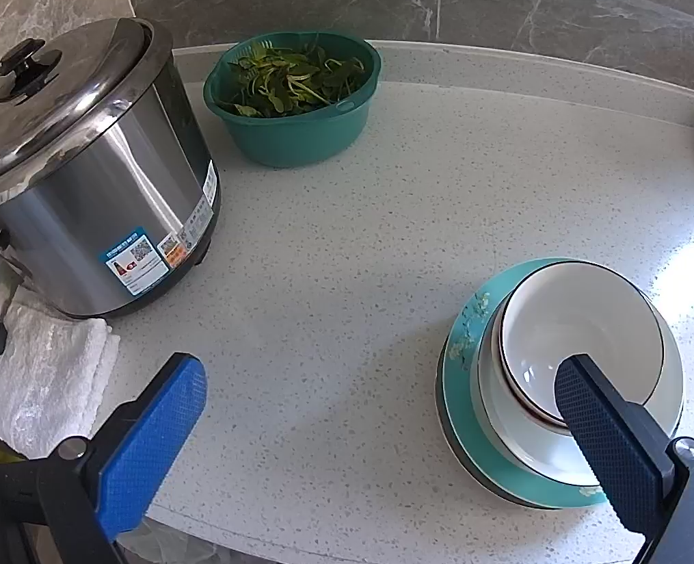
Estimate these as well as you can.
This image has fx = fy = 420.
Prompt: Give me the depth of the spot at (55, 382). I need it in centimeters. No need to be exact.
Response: It's roughly 32 cm from the lens.

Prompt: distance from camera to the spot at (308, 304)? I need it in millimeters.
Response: It's roughly 379 mm from the lens.

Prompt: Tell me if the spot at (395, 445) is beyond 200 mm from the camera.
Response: Yes.

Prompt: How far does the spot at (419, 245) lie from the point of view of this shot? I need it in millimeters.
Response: It's 400 mm away.

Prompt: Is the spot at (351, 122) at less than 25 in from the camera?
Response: Yes.

